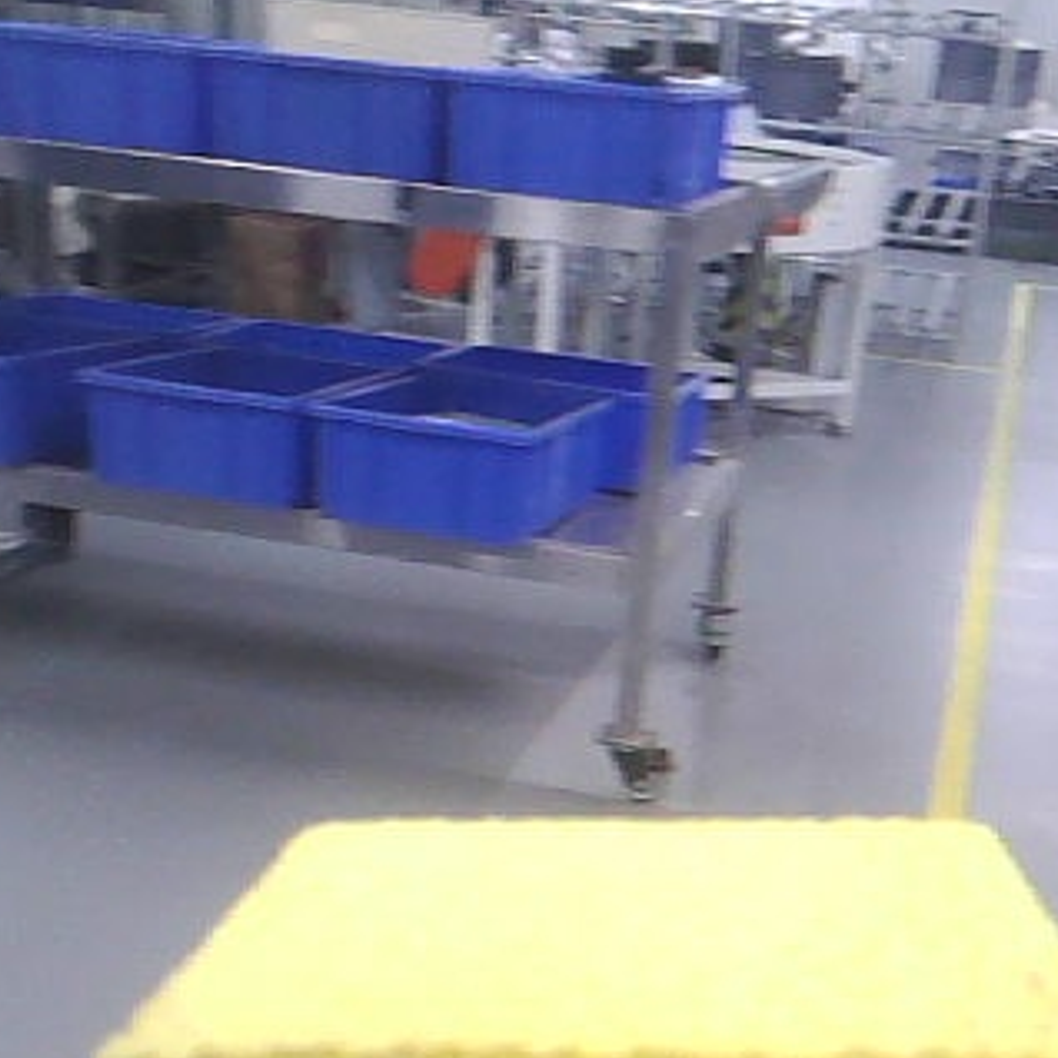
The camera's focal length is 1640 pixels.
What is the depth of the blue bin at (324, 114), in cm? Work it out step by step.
Actual span ≈ 32.9 cm
Edge pixels: (210, 104), (442, 125)
Apparent span = √((442 - 210)² + (125 - 104)²) = 233 px
Depth = focal length × actual span / apparent span = 1640 × 32.9 / 233 = 231.6 cm
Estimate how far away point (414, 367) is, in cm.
262.8
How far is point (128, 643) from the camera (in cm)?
283.4
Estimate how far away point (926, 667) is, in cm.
310.8
